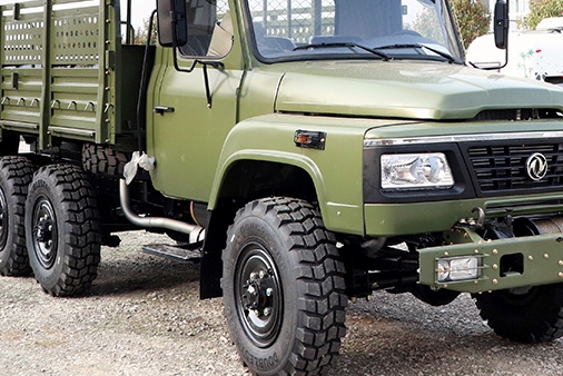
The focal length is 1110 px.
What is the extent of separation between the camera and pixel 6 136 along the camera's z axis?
955cm

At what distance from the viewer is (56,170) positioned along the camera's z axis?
27.3 feet

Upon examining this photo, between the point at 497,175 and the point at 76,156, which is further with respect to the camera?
the point at 76,156

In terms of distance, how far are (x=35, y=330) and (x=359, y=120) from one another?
2.86m

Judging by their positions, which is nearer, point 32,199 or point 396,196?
point 396,196

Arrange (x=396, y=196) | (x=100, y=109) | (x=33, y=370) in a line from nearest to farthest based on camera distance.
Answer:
(x=396, y=196) → (x=33, y=370) → (x=100, y=109)

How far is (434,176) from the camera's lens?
5336mm

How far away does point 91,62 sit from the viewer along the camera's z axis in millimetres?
7688

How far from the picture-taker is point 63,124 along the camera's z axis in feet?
26.8

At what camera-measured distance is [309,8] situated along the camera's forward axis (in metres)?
6.62

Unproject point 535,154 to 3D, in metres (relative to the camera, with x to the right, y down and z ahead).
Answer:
(1.31, -0.17, 5.64)

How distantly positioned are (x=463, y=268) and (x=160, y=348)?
2248mm

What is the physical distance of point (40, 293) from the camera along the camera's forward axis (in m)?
8.47

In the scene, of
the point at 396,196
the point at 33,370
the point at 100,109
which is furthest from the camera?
the point at 100,109

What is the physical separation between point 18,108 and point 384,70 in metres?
3.89

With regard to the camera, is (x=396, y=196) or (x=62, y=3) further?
(x=62, y=3)

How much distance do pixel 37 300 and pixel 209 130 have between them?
230cm

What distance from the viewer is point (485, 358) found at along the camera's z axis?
6.36 metres

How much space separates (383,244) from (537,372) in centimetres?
111

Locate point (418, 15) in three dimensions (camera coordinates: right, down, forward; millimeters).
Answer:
(874, -1101, 6965)

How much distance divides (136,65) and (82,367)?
225 centimetres

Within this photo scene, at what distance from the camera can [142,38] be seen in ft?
25.0

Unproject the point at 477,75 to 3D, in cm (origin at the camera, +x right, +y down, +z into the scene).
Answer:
(112, -64, 623)
